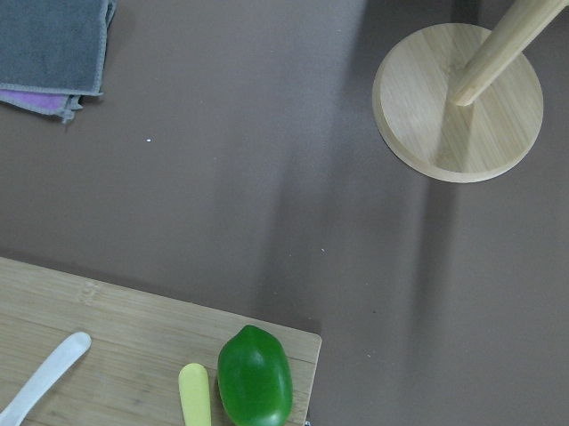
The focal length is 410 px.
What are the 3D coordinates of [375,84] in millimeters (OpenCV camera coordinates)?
(82, -116, 372)

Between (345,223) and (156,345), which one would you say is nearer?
(156,345)

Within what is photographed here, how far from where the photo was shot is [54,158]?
366 millimetres

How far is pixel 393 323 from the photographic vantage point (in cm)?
33.4

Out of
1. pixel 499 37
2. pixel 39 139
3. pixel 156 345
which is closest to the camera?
pixel 499 37

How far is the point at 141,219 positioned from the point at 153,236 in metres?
0.019

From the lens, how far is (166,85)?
1.246ft

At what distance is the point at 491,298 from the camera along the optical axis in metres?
0.337

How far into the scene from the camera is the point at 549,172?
358mm

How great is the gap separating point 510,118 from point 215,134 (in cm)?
25.9

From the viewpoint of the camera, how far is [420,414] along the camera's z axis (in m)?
0.319

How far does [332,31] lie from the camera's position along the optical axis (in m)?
0.389

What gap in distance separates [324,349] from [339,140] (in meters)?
0.179

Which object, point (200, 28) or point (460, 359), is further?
point (200, 28)

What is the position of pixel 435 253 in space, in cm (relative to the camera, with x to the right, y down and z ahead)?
(12.7, 3.4, 34.5)

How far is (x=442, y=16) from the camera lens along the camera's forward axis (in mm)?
391

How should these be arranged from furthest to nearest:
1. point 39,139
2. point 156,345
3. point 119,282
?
point 39,139 → point 119,282 → point 156,345

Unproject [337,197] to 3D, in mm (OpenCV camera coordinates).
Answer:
(46, -13, 356)

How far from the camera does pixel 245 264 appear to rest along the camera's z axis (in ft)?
1.132

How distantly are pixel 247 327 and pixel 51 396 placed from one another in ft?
0.529

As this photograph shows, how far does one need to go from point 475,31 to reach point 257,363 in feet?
1.124

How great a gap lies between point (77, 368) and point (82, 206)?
133 mm
